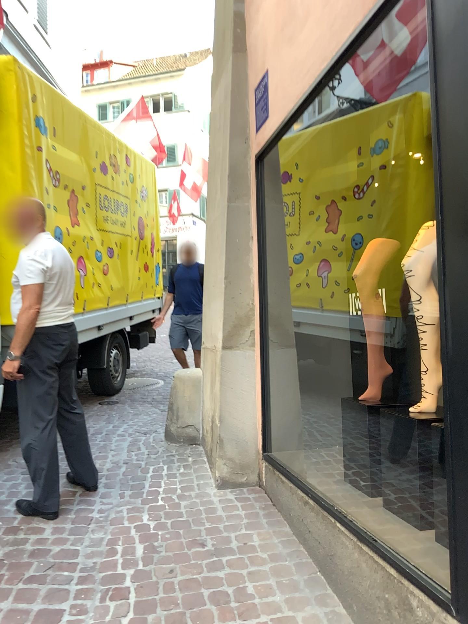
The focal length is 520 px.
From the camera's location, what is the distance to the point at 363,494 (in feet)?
6.90

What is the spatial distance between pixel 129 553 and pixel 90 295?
287 centimetres

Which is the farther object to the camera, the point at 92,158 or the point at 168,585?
the point at 92,158

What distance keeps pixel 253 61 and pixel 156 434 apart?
2.74 meters

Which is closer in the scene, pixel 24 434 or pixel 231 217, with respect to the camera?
pixel 24 434

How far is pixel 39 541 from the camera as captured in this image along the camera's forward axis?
2.49 meters

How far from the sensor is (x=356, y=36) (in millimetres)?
1863

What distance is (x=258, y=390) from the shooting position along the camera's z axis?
3135 mm

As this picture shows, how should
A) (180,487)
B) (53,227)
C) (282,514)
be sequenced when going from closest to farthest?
(282,514)
(180,487)
(53,227)

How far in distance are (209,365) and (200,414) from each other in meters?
0.36

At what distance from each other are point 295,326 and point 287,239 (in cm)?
55

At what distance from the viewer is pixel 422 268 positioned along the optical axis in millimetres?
2035

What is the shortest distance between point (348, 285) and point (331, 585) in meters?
1.71

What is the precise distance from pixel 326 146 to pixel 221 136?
85cm

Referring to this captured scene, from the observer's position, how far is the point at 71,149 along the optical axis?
14.2 feet

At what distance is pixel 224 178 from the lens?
3447mm

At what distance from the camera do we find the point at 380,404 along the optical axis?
7.90 ft

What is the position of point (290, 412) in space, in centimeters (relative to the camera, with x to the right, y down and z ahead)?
(33, 60, 308)

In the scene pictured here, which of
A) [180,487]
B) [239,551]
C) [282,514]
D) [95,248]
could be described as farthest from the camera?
[95,248]

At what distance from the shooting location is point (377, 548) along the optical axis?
1799 mm

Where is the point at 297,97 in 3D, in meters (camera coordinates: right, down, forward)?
(0.28, -0.96, 2.34)

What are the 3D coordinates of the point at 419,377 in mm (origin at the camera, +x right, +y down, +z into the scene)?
(724, 266, 2033)

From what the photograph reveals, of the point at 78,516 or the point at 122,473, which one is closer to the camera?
the point at 78,516
